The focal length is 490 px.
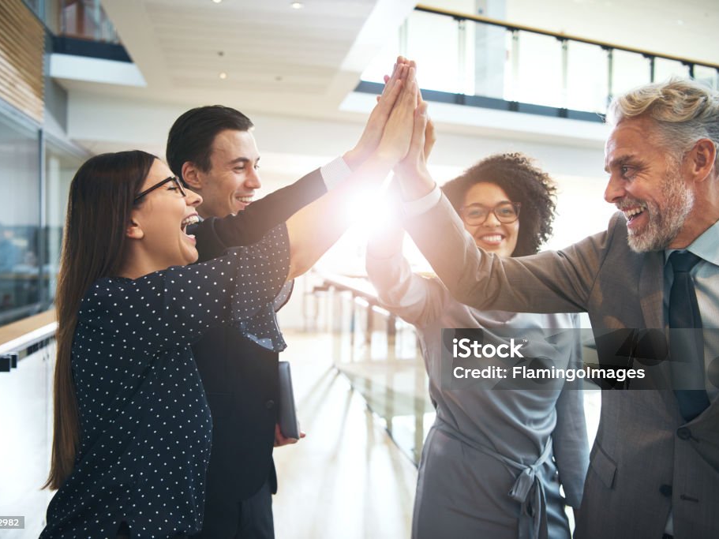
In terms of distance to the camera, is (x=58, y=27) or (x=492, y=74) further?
(x=492, y=74)

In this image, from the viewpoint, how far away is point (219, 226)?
1172mm

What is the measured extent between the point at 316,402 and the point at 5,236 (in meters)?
3.43

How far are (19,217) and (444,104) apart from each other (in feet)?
18.3

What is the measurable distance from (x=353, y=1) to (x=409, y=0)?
0.45 meters

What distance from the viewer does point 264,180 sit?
9870mm

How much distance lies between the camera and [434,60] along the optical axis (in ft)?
23.6

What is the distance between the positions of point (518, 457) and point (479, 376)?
0.78ft

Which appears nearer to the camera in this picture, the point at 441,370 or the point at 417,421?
the point at 441,370

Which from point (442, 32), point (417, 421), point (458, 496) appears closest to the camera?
point (458, 496)

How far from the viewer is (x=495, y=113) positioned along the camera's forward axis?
7.40 m

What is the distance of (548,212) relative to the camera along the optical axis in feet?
6.13

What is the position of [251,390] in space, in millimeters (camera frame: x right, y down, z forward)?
(-260, 290, 1171)

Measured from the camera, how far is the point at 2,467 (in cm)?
213

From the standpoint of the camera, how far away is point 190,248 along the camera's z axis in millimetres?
1117

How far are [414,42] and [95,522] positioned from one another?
7384 millimetres

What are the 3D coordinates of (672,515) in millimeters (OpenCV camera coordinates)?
(669, 527, 1039)

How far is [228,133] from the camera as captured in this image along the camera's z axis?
1.38m

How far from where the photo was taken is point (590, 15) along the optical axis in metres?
10.3

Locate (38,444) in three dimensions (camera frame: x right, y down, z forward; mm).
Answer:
(-1667, 909, 2539)

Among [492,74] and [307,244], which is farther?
[492,74]

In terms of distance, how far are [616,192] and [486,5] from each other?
941 cm

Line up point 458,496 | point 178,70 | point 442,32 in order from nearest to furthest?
point 458,496 → point 178,70 → point 442,32
